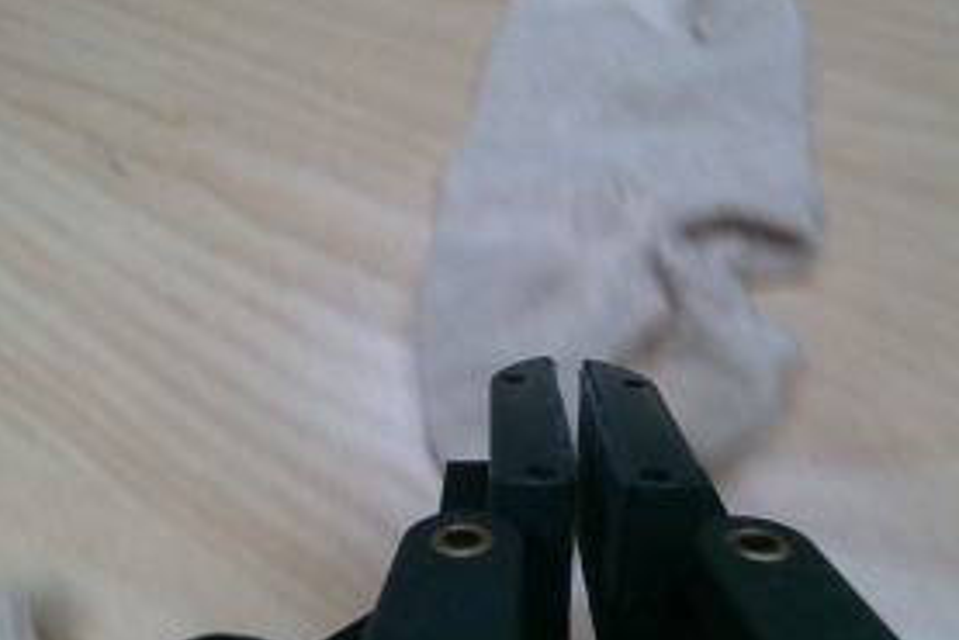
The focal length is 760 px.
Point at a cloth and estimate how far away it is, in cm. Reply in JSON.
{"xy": [631, 198], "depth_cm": 16.9}
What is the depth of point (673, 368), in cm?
14.6
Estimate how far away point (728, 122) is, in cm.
18.3
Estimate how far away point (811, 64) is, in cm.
19.6
